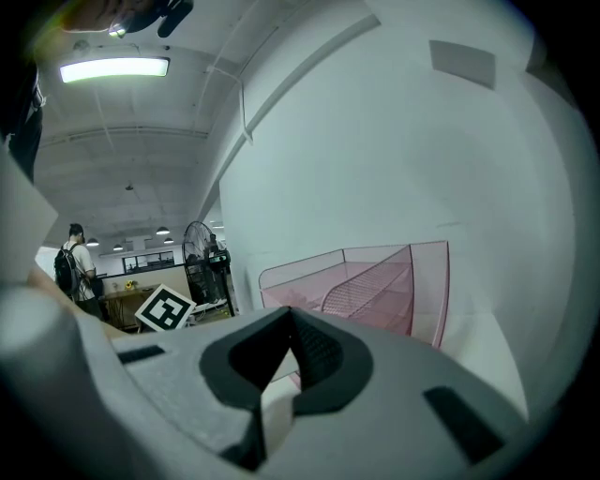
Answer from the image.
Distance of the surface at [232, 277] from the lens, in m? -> 1.745 metres
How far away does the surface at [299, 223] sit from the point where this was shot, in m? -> 0.770 metres
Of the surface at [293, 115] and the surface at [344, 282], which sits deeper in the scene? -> The surface at [293, 115]
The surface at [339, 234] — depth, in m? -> 0.602 metres
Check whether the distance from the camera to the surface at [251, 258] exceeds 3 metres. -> No
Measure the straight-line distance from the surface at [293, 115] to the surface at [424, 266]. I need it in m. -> 0.971 metres
